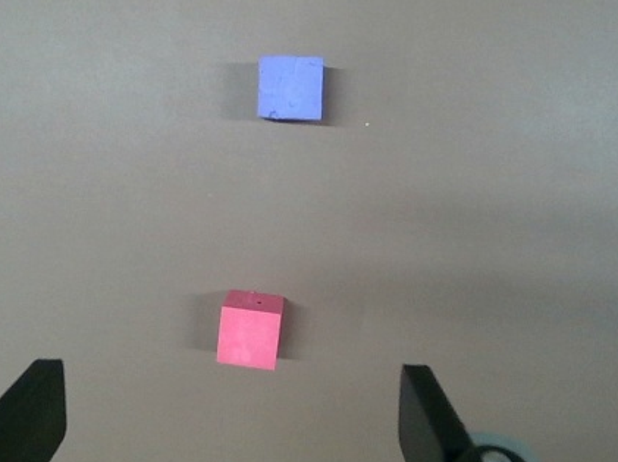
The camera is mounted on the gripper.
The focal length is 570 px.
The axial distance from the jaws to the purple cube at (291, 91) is 15.5 inches.
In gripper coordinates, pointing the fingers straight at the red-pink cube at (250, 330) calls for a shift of 0.4 inches to the left and 4.8 inches down.
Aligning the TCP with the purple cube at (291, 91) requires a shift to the right.
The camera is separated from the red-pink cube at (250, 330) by 22.4 inches.
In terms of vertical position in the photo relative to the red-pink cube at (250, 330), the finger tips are further down.
